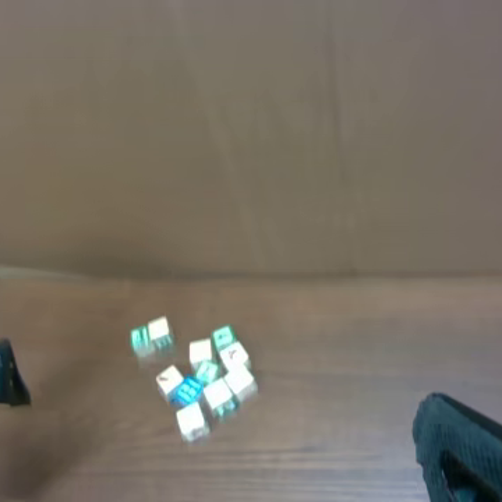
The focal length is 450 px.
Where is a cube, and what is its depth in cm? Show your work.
Position in the image: (190, 416)
Edge pixels: (185, 406), (197, 438)
Size in the image = √((197 − 185)² + (438 − 406)²) = 34 px
True size ≈ 4.2 cm
Depth = focal length × true size ÷ size in the image = 450 × 4.2 ÷ 34 = 55.6 cm
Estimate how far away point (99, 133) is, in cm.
60.7
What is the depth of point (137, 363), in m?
0.691
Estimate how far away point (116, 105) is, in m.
0.564
